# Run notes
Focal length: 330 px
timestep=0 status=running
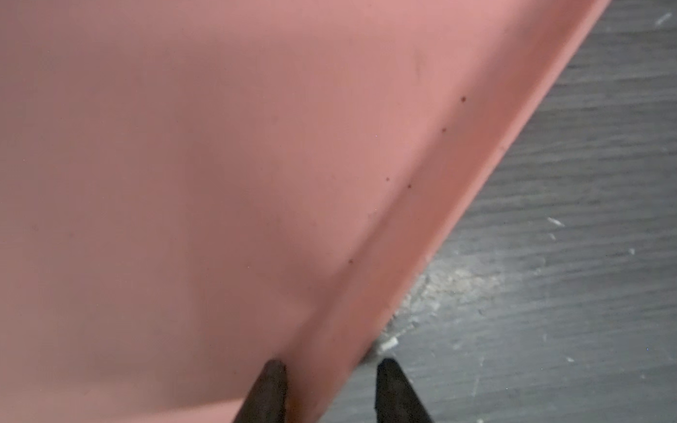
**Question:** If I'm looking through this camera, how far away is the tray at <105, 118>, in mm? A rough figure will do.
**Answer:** Around 75 mm

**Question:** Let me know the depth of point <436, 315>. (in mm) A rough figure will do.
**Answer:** Around 102 mm

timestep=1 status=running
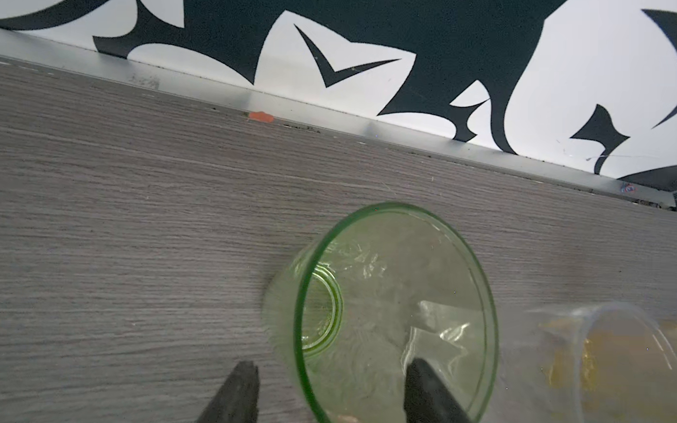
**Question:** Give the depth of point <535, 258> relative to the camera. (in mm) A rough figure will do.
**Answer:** Around 349 mm

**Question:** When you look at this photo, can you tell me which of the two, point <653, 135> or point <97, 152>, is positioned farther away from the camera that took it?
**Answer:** Point <653, 135>

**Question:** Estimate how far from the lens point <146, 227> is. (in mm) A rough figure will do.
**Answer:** Around 216 mm

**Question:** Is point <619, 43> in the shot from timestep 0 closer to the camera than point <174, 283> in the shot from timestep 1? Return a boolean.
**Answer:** True

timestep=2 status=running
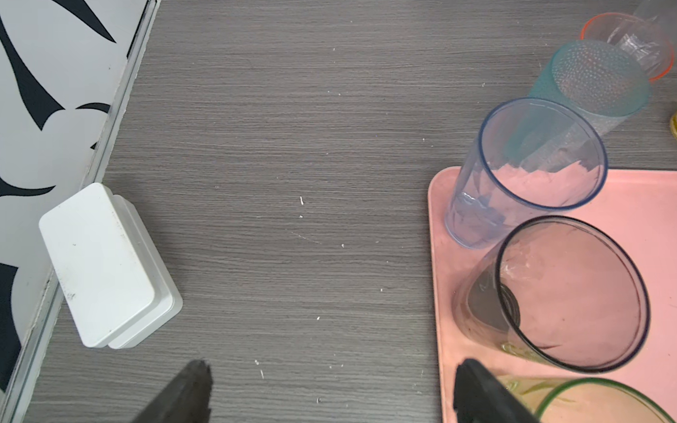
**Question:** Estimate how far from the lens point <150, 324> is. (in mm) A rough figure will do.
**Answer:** Around 309 mm

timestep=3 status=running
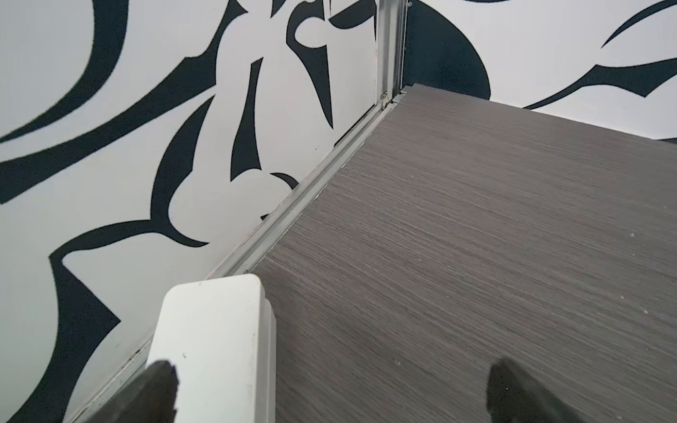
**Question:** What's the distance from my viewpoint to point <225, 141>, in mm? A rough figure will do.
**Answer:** Around 305 mm

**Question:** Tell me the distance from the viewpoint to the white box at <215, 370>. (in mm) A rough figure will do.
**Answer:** Around 188 mm

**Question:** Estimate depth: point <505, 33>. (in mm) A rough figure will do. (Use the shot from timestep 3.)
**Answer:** Around 425 mm

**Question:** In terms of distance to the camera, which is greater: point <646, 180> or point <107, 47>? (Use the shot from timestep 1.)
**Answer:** Point <646, 180>

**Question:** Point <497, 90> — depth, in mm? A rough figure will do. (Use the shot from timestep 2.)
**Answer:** Around 415 mm

